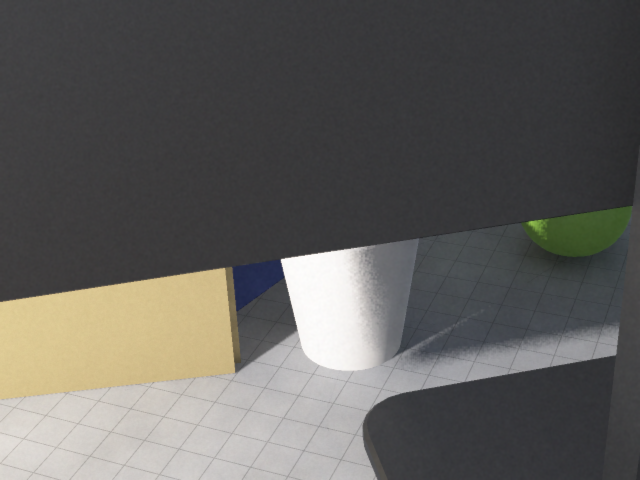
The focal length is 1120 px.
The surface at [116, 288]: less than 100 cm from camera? yes
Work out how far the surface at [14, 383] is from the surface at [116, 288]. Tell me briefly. approx 7.3 cm
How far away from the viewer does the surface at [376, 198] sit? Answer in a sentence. It's 36.7 cm away.
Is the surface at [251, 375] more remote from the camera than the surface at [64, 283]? yes
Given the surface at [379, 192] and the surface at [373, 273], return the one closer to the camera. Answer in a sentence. The surface at [379, 192] is closer to the camera.
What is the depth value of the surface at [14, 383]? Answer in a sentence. The surface at [14, 383] sits about 54.3 cm away.
